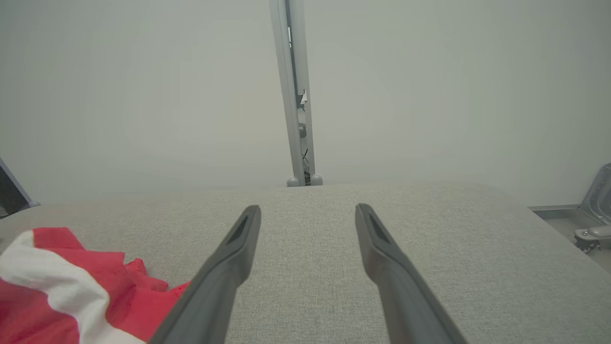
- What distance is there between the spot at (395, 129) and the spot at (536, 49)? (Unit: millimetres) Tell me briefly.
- The distance is about 390 mm.
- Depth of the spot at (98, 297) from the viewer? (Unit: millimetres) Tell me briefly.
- I'd say 183 mm.
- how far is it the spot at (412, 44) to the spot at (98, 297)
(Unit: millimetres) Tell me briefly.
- Just about 736 mm.
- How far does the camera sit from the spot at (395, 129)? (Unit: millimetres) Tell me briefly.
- Its depth is about 680 mm.
